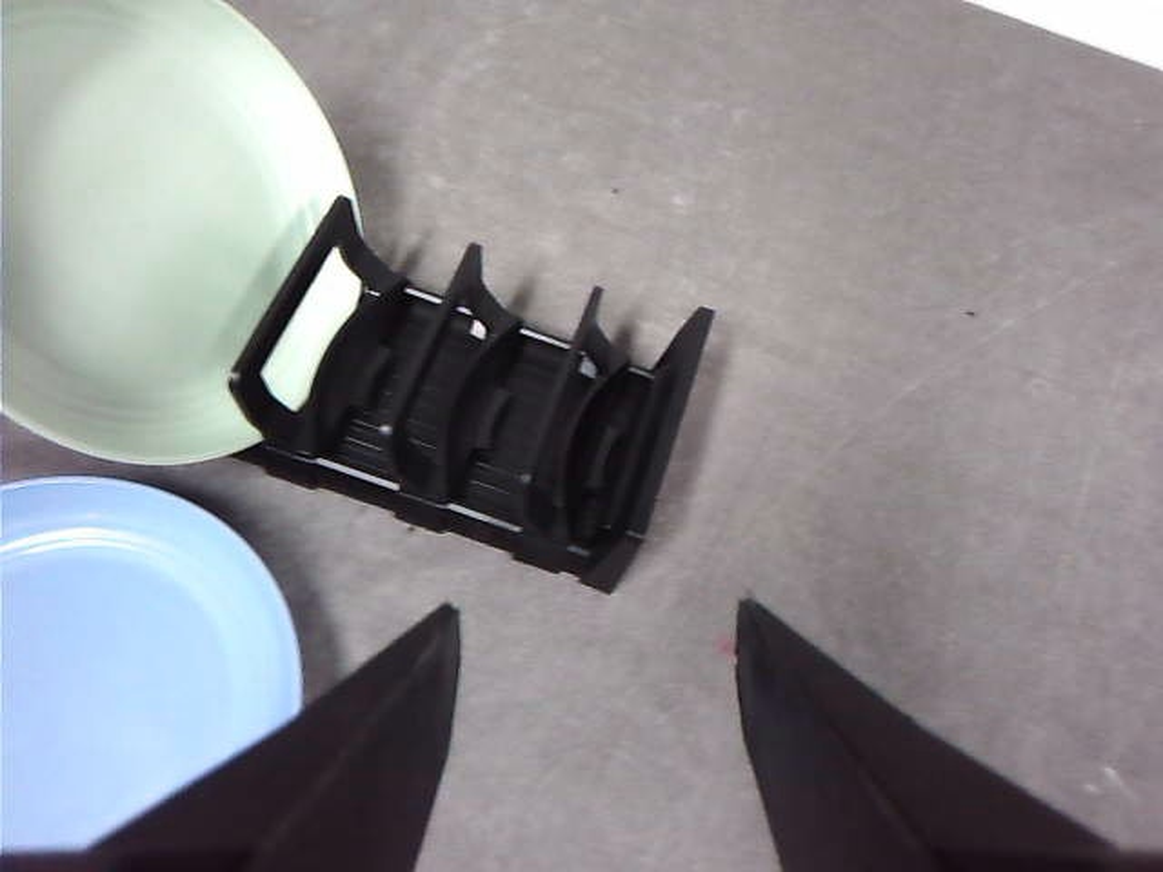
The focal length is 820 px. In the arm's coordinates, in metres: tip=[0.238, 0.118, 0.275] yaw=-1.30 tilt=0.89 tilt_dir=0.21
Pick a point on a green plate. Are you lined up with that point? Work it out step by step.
Green plate: pixel (175, 168)
Spot straight below the gripper: (542, 804)
Error right in the image ≈ -0.174 m
Error up in the image ≈ 0.244 m
Image right, in the arm's axes = (cos(yaw), sin(yaw)) = (cos(-1.30), sin(-1.30)) = (0.267, -0.964)
Image up, in the arm's axes = (-sin(yaw), cos(yaw)) = (0.964, 0.267)
Move = error right · image right + error up · image up = -0.174 · (0.267, -0.964) + 0.244 · (0.964, 0.267) = (0.189, 0.233) m
New position = tip + move = (0.238, 0.118) + (0.189, 0.233) = (0.427, 0.351) m
Distance to move = √(0.189² + 0.233²) = 0.300 m
Lined up (within 0.02 m)? 0.300 ≥ 0.02, so no
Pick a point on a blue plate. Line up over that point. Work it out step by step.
Blue plate: pixel (151, 658)
Spot straight below the gripper: (542, 804)
Error right in the image ≈ -0.162 m
Error up in the image ≈ 0.050 m
Image right, in the arm's axes = (cos(yaw), sin(yaw)) = (cos(-1.30), sin(-1.30)) = (0.267, -0.964)
Image up, in the arm's axes = (-sin(yaw), cos(yaw)) = (0.964, 0.267)
Move = error right · image right + error up · image up = -0.162 · (0.267, -0.964) + 0.050 · (0.964, 0.267) = (0.005, 0.170) m
New position = tip + move = (0.238, 0.118) + (0.005, 0.170) = (0.243, 0.288) m
Distance to move = √(0.005² + 0.170²) = 0.170 m
Lined up before moving (within 0.02 m)? 0.170 ≥ 0.02, so no
